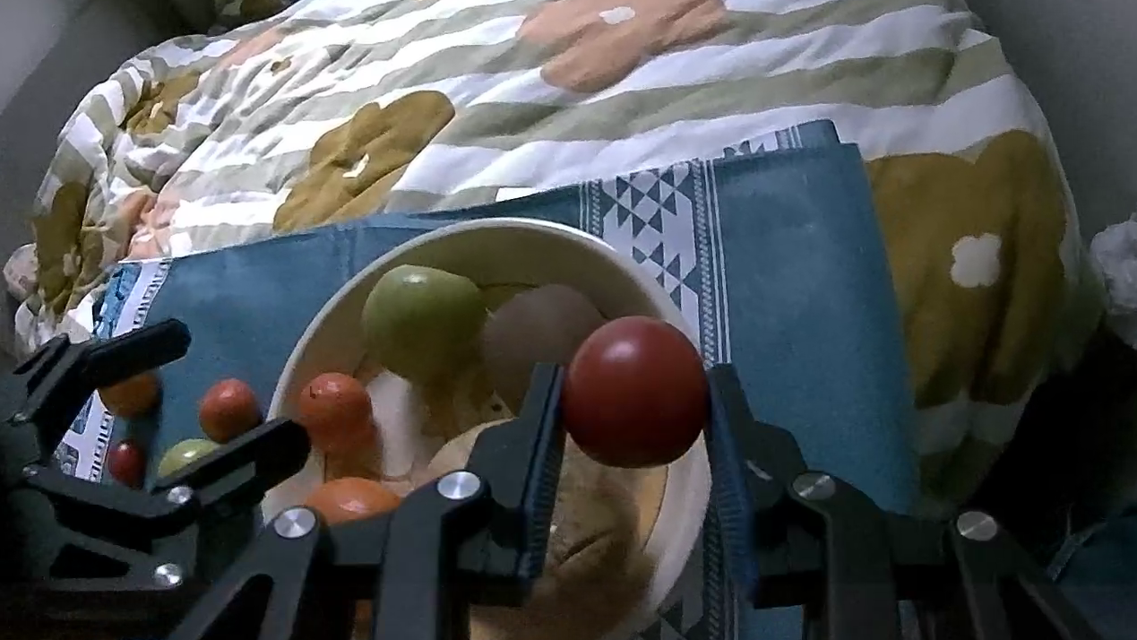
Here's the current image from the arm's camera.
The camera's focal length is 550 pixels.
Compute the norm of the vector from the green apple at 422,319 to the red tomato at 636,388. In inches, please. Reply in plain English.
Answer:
Looks like 5.1 in.
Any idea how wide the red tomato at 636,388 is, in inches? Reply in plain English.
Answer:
It's about 1.2 in across.
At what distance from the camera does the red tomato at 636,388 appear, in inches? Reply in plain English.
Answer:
Roughly 4.1 in.
